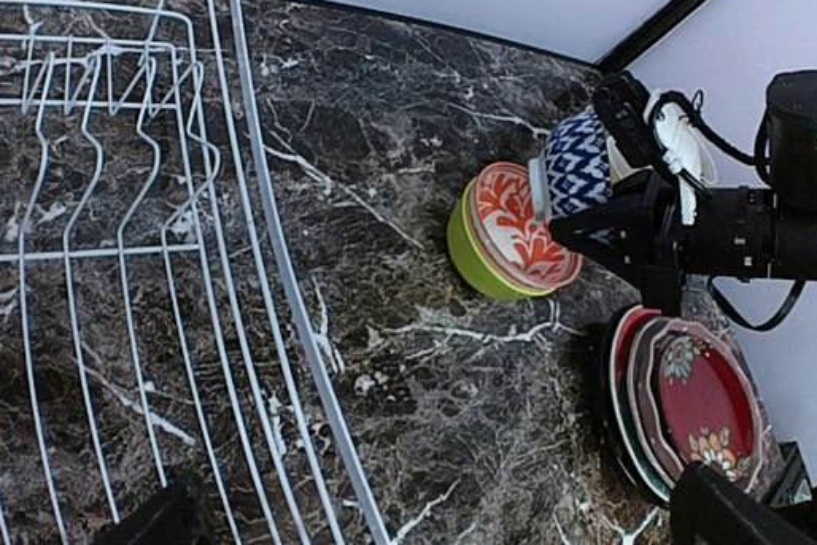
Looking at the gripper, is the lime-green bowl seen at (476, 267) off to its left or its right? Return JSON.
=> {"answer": "right"}
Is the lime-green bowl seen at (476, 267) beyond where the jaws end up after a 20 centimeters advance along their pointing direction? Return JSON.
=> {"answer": true}
